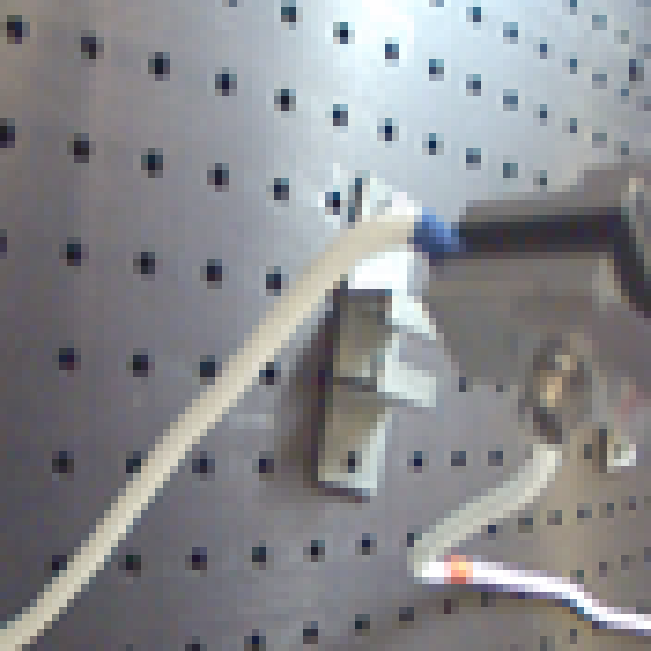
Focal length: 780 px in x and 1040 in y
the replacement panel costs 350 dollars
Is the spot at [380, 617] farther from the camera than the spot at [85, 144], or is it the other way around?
the spot at [380, 617]

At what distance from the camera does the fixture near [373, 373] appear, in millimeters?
274 mm

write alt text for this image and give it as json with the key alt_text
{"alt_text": "blurry close-up of pale cables and a bracket-like piece in front of a perforated grey metal panel"}

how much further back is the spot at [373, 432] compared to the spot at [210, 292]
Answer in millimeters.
40 mm

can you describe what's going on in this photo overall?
it's a blurry close-up of a grey metal panel full of small holes, with a pale bracket-like piece mounted on it. a cream cable with a blue end runs down to the lower left, and a grey and dark part sits on the right. below that part, a pale cable bends and continues to the right, with an orange mark on it.

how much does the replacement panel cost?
350 dollars

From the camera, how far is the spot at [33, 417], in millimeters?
223 mm

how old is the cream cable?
can't tell from the photo

